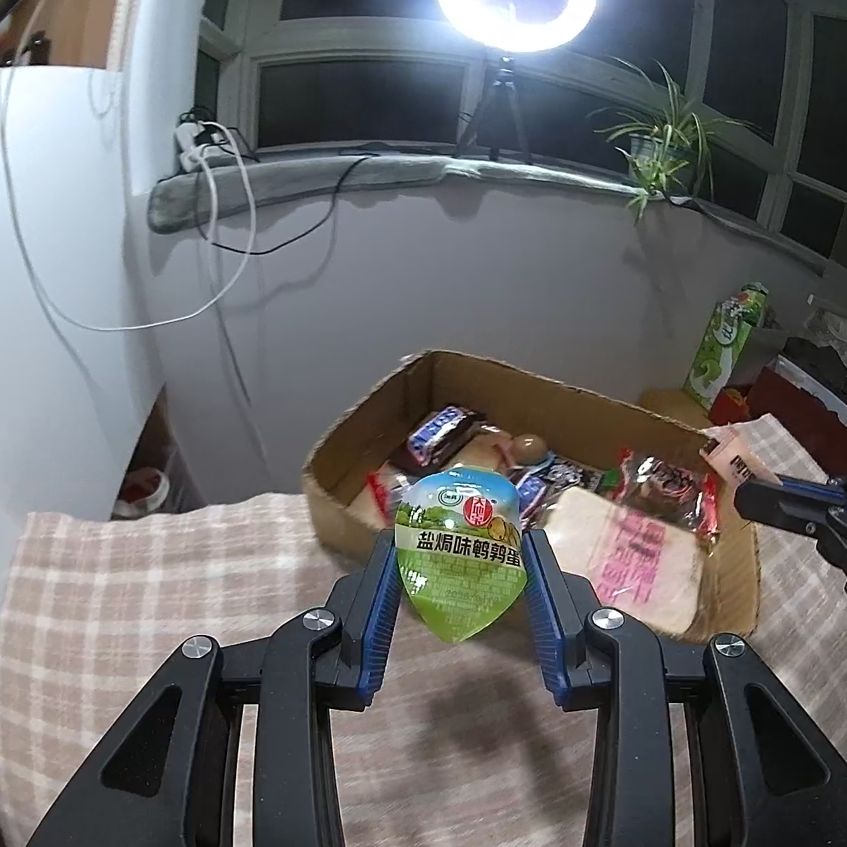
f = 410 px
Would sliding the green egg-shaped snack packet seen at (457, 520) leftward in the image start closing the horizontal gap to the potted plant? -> no
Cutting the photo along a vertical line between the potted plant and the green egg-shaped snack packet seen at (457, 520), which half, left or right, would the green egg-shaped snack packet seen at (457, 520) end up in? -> left
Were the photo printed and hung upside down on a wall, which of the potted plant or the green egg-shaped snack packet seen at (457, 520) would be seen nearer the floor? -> the potted plant
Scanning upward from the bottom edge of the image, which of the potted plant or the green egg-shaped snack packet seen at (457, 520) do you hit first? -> the green egg-shaped snack packet
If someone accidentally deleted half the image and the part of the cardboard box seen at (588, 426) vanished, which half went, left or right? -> right
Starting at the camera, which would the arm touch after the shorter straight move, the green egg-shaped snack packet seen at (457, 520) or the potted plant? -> the green egg-shaped snack packet
